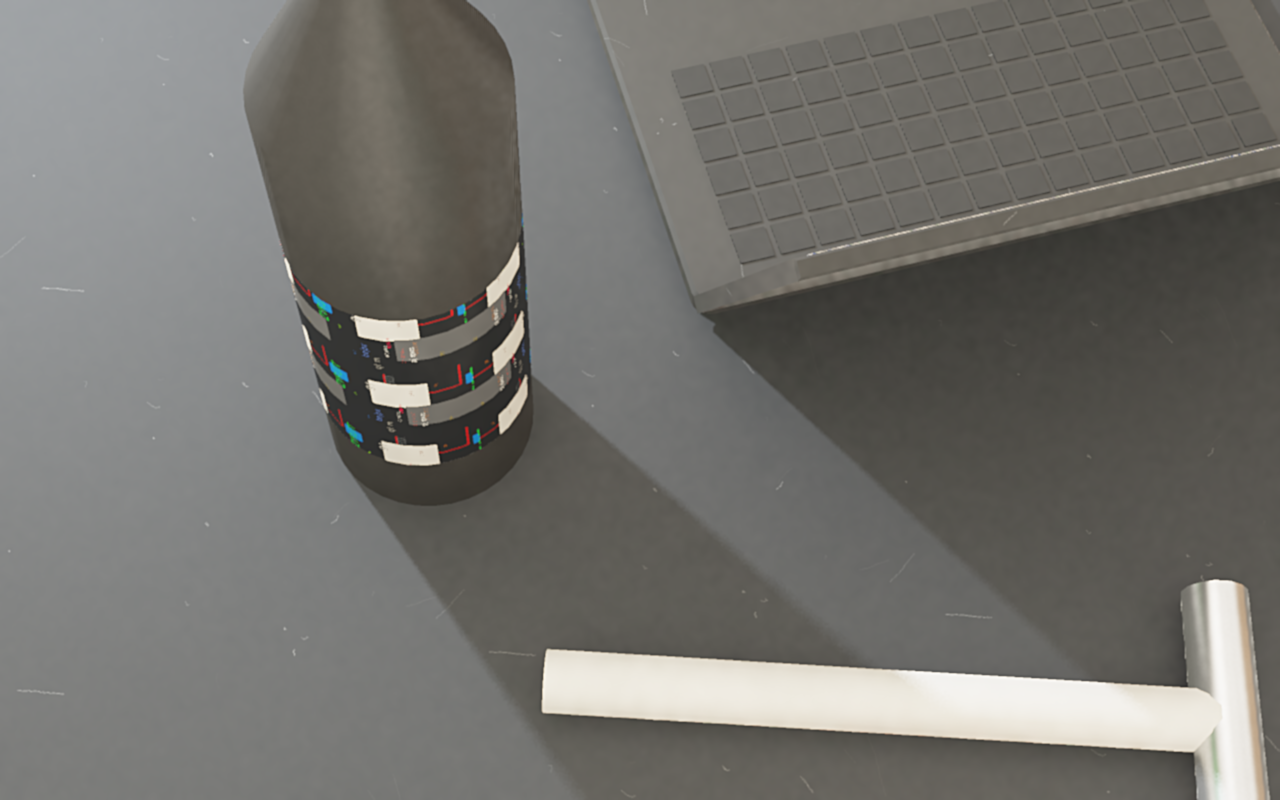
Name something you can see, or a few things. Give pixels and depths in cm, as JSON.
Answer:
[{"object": "laptop", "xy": [927, 125], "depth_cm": 88.0}]

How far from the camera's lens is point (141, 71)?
35.44 inches

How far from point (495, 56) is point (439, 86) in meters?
0.032

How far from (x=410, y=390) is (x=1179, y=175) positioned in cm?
29.0

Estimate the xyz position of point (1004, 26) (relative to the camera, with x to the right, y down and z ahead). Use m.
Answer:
(0.176, -0.180, 0.909)

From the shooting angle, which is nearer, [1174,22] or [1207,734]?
[1207,734]

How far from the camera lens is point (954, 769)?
2.458ft

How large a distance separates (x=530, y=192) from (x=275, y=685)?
259mm

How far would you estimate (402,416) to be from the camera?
2.377 feet

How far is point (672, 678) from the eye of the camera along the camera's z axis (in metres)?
0.737

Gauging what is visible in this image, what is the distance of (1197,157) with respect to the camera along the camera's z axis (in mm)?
875

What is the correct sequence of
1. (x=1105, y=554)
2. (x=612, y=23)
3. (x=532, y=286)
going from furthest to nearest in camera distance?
1. (x=612, y=23)
2. (x=532, y=286)
3. (x=1105, y=554)

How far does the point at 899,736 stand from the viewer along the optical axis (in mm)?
755

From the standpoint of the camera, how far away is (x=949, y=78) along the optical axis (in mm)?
893

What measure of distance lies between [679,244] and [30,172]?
0.303m

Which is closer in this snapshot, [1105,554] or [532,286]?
[1105,554]

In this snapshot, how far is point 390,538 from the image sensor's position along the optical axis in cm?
79.0

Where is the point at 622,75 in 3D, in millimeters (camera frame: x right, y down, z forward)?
(-8, -154, 891)
